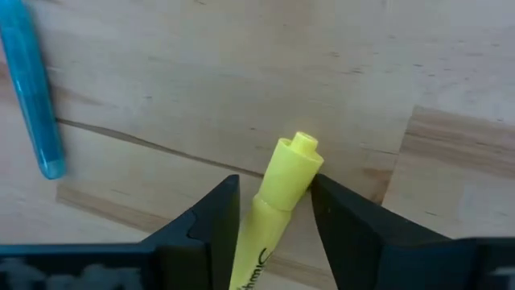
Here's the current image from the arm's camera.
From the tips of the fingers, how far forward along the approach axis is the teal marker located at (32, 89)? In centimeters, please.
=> It's 2.6 centimeters.
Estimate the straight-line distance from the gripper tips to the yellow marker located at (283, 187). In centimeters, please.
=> 0.9 centimeters in a straight line.
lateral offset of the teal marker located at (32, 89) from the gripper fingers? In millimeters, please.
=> Approximately 114 millimeters to the left.
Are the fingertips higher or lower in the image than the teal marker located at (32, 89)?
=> In the image, the fingertips appear lower than the teal marker located at (32, 89).
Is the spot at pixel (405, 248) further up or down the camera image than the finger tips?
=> The spot at pixel (405, 248) is further down in the camera image.
